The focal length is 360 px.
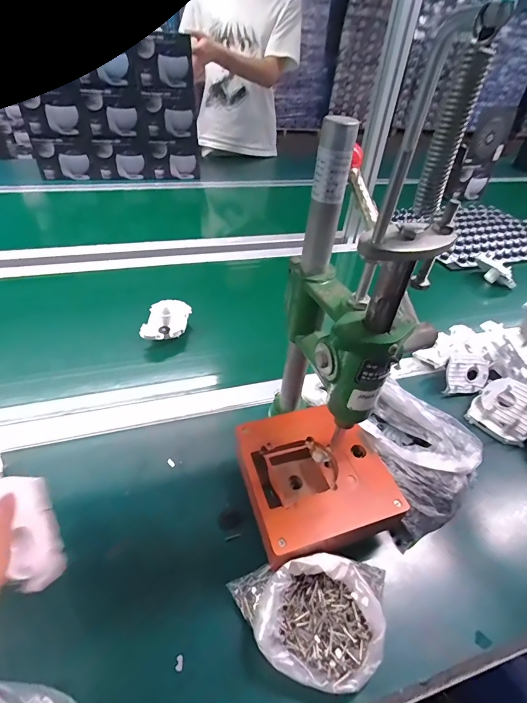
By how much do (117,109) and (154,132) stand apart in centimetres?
11.3

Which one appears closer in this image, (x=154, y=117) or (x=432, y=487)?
(x=432, y=487)

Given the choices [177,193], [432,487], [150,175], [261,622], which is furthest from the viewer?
[177,193]

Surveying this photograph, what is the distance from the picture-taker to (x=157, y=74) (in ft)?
3.334

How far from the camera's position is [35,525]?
34.4 centimetres

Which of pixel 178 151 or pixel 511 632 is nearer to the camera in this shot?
pixel 511 632

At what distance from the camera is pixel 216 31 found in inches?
46.88

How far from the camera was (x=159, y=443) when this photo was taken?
0.496 m

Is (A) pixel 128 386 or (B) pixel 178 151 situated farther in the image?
(B) pixel 178 151

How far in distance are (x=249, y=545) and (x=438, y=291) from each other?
0.835 m

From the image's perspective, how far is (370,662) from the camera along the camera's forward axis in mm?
327

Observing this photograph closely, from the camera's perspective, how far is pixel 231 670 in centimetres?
33.6

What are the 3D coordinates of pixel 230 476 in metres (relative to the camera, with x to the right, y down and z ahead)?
(-0.042, 0.158, 0.465)

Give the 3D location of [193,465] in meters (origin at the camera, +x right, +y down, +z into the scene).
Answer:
(-0.091, 0.147, 0.476)

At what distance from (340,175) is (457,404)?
0.435 metres

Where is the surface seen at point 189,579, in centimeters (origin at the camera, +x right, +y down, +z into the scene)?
(-7.7, 23.9, 38.8)

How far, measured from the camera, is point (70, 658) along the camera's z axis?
0.325 meters

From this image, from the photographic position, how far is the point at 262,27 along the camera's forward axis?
117.9 cm

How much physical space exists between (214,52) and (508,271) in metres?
1.085

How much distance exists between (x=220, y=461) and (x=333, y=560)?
0.599ft

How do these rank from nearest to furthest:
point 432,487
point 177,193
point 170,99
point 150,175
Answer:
point 432,487 → point 170,99 → point 150,175 → point 177,193

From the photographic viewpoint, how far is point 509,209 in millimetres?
1566

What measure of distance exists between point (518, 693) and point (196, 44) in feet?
5.051
